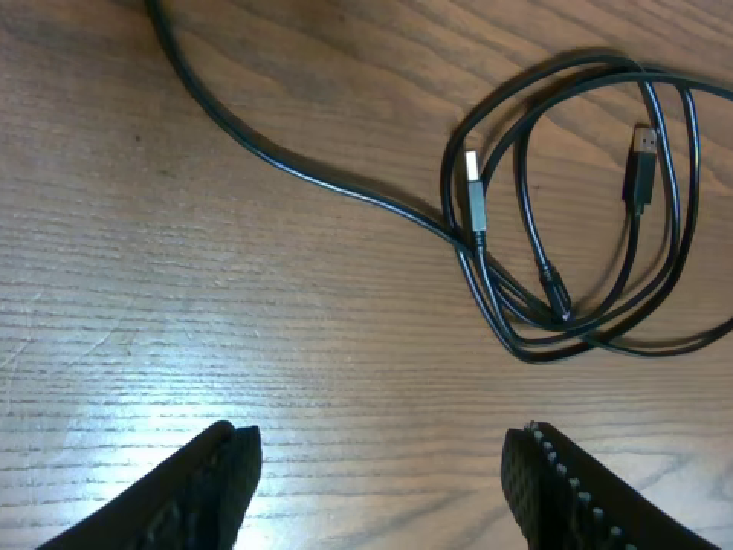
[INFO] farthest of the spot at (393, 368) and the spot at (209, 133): the spot at (393, 368)
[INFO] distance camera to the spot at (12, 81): 0.155 meters
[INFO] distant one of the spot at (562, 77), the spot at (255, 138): the spot at (562, 77)
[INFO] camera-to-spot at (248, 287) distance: 0.197 meters
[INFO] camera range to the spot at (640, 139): 0.256 meters
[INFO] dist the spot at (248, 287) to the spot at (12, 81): 0.099 meters
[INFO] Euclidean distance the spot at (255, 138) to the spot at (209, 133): 0.016 meters
